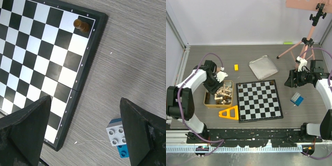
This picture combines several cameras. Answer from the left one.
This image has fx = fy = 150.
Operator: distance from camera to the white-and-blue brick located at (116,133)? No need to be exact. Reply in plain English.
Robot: Relative to the camera, the white-and-blue brick located at (116,133) sits at a depth of 24 cm.
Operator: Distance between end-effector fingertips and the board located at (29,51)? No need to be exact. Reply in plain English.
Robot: The board located at (29,51) sits 22 cm from the gripper's fingertips.
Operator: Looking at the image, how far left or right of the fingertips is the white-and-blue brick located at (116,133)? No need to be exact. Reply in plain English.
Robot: For the fingers to line up with the white-and-blue brick located at (116,133), the hand should shift 5 cm right.
